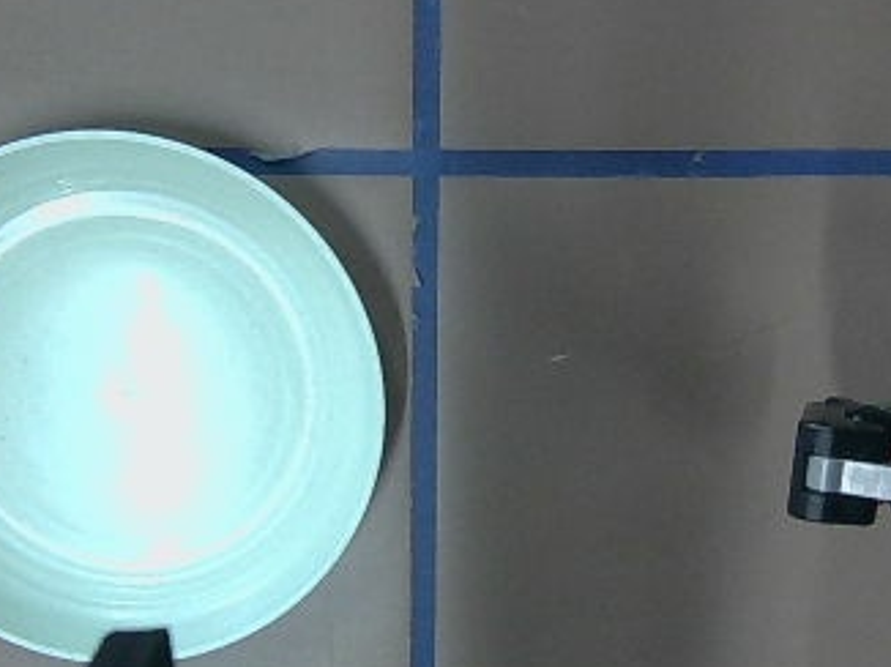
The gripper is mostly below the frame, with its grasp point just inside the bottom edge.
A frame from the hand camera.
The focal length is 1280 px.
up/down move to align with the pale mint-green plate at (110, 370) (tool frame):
Down by 0.03 m.
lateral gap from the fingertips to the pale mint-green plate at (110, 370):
Left by 0.15 m.
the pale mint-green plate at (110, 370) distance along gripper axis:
0.31 m.
